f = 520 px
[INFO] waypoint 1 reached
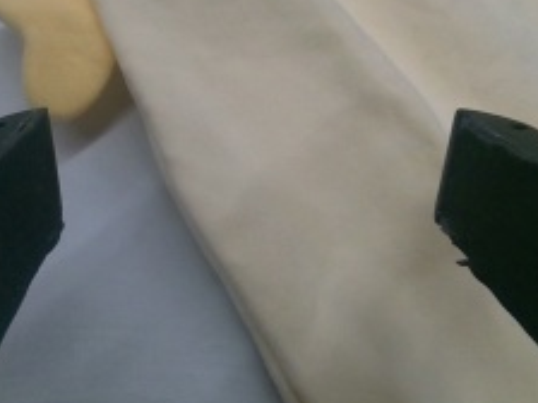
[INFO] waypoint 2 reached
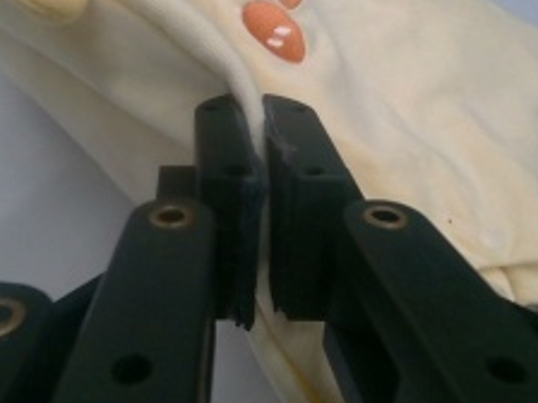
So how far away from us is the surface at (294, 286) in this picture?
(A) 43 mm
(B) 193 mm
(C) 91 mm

(C) 91 mm

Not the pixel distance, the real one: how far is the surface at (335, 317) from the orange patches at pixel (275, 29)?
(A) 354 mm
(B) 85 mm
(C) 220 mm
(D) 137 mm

(D) 137 mm

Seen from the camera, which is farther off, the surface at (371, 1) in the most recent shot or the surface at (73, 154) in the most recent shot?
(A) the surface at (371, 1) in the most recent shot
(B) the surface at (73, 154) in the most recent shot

(A) the surface at (371, 1) in the most recent shot

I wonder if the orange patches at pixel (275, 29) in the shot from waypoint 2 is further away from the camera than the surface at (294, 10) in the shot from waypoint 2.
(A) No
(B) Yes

(A) No

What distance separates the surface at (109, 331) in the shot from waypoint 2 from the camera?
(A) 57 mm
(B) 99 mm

(A) 57 mm

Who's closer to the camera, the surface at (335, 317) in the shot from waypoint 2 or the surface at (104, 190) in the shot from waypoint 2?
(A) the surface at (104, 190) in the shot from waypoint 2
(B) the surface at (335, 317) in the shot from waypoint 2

(B) the surface at (335, 317) in the shot from waypoint 2

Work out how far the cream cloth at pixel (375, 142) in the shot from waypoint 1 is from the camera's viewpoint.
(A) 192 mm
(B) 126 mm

(B) 126 mm

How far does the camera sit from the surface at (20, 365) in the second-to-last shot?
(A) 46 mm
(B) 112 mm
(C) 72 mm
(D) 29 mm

(B) 112 mm

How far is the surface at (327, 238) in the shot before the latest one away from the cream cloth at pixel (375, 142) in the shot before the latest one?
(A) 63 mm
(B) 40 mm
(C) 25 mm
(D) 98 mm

(C) 25 mm

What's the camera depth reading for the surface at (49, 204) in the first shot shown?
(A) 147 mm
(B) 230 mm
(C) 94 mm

(C) 94 mm

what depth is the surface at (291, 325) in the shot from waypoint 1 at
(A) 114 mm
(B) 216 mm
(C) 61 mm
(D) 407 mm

(A) 114 mm

